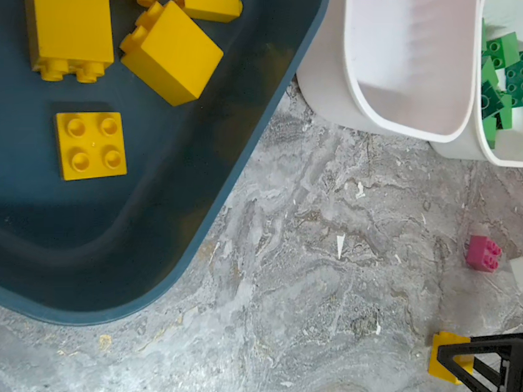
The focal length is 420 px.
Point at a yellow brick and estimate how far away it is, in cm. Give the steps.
Position in the image: (170, 53)
Edge pixels: (147, 83), (196, 24)
Size in the image = sqrt((196 - 147)**2 + (83 - 24)**2) = 77 px
True size ~ 4.2 cm
Depth = focal length * true size / size in the image = 420 * 4.2 / 77 = 22.9 cm
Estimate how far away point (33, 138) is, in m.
0.211
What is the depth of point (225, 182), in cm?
20.8
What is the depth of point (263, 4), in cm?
28.0
